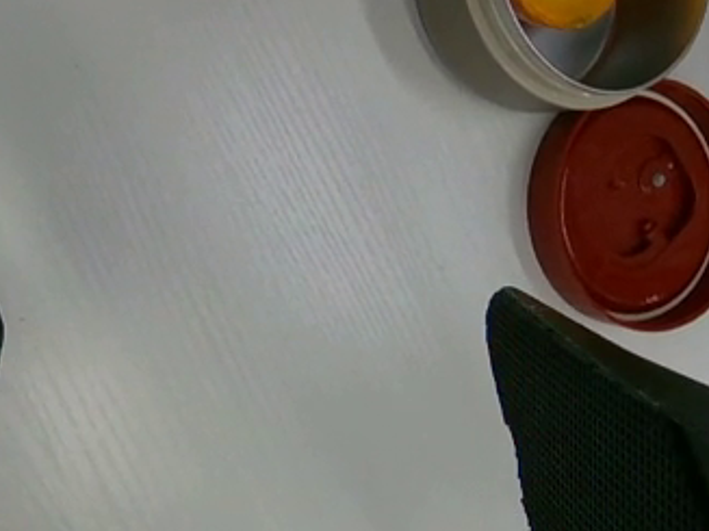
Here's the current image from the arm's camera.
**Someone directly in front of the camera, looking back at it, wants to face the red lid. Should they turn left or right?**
left

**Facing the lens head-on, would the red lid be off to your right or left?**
left

